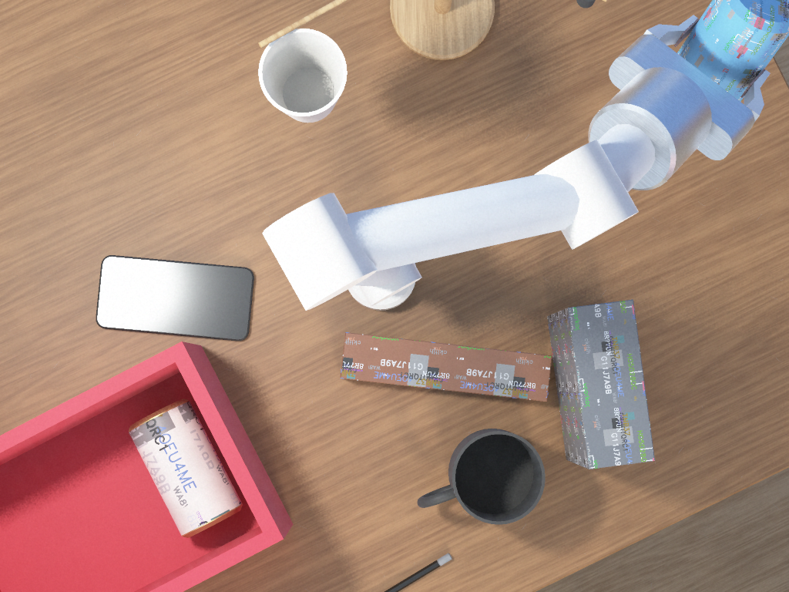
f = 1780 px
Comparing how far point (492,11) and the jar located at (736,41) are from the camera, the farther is point (492,11).
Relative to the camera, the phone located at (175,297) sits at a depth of 5.8 ft.
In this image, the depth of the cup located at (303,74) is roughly 5.2 ft.
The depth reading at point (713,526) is 8.1 ft.
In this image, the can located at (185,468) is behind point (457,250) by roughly 1.6 ft.
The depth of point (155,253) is 5.8 ft.
